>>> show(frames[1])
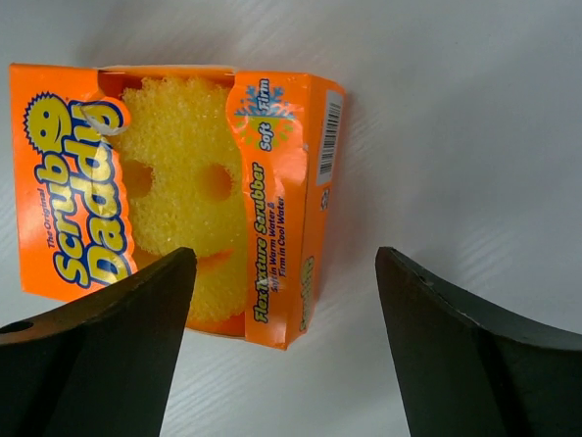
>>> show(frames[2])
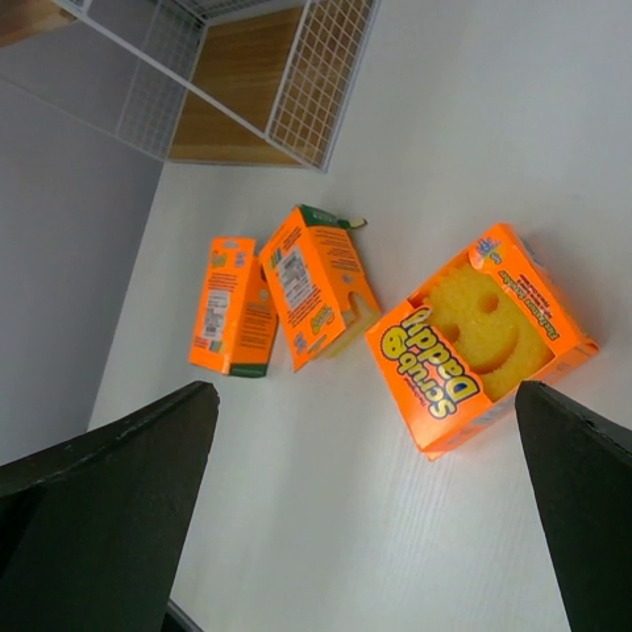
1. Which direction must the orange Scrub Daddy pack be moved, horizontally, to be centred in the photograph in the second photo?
Left.
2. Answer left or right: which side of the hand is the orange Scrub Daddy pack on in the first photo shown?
Left.
